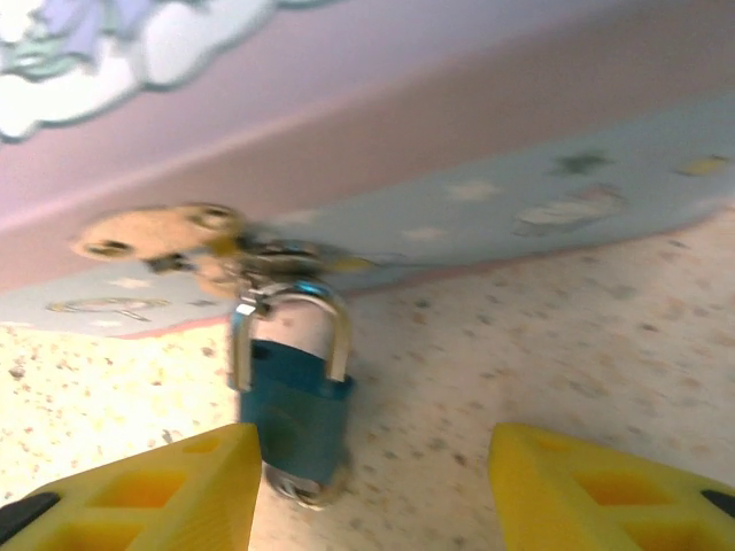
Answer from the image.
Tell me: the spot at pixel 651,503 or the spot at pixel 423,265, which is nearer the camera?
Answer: the spot at pixel 651,503
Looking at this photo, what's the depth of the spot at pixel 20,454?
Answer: 14.6 cm
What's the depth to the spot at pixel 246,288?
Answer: 8.1 cm
